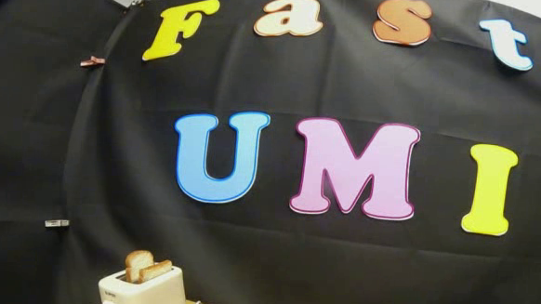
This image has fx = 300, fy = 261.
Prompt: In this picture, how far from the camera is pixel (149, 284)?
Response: Roughly 22.0 in

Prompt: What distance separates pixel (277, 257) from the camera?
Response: Roughly 32.3 in

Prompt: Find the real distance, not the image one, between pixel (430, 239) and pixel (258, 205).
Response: Roughly 19.7 in

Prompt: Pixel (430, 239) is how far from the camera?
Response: Roughly 28.1 in

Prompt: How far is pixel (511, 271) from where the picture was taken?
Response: Roughly 24.2 in

